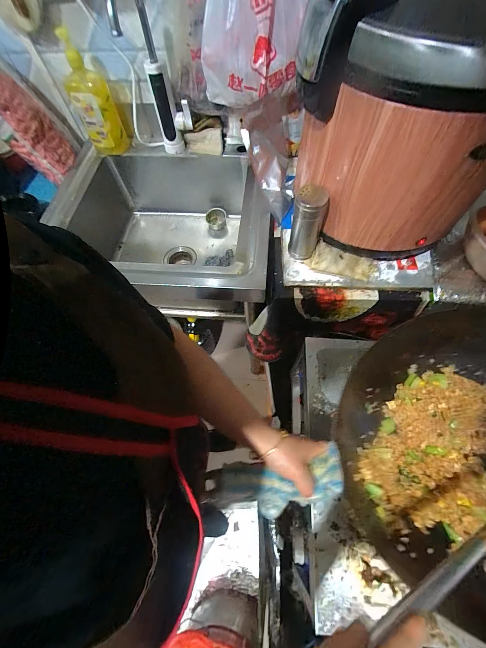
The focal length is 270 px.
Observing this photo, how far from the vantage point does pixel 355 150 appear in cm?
45.7

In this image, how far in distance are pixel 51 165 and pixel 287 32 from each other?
2.172ft

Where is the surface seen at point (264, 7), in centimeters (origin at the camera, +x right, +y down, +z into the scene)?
(4.0, -57.8, 49.3)

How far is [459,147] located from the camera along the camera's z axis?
0.379 metres

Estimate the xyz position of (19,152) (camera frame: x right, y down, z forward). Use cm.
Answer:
(-54.5, -41.6, 65.7)

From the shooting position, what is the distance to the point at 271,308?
0.670m

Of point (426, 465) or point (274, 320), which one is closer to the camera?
point (426, 465)

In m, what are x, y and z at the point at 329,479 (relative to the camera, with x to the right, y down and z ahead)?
(0.115, 0.207, 0.360)

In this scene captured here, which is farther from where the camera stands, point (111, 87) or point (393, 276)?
point (111, 87)

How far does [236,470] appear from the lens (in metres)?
0.343

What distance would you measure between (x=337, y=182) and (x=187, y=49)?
44.2 cm

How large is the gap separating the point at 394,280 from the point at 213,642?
0.955 meters

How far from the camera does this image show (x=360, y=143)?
43.8cm

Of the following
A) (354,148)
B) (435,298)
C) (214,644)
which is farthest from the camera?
(214,644)

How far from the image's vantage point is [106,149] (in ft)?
2.432

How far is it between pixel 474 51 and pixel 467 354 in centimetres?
39.1

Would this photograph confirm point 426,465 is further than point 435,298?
No

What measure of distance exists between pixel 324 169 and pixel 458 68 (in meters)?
0.249

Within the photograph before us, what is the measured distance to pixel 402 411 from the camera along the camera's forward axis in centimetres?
43.5

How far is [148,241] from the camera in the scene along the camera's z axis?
914 millimetres

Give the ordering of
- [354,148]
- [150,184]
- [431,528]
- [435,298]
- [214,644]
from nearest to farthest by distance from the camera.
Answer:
[431,528], [354,148], [435,298], [214,644], [150,184]

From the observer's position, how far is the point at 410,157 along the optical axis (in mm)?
405

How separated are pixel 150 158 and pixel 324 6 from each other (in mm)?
608
